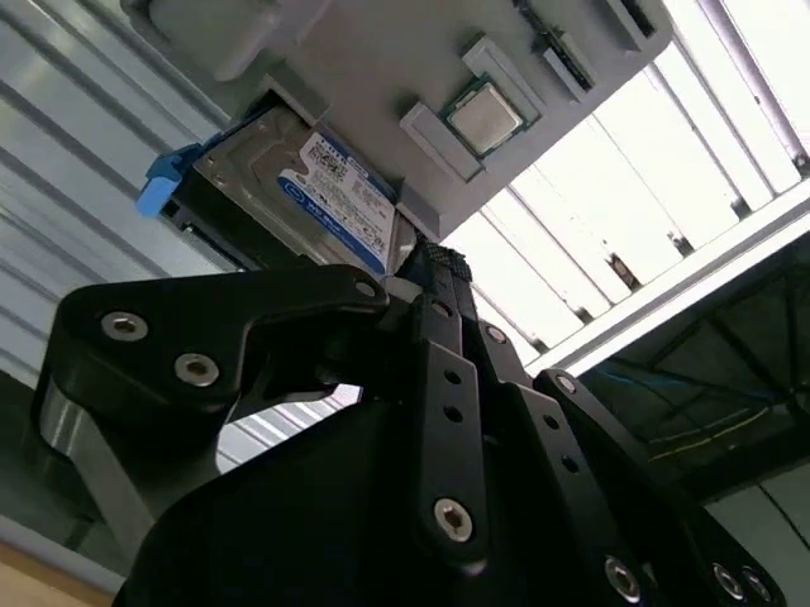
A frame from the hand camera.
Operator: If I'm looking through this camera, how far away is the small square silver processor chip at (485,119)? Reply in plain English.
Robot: Depth: 27.9 centimeters.
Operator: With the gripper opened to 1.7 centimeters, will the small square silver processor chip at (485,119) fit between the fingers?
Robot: no
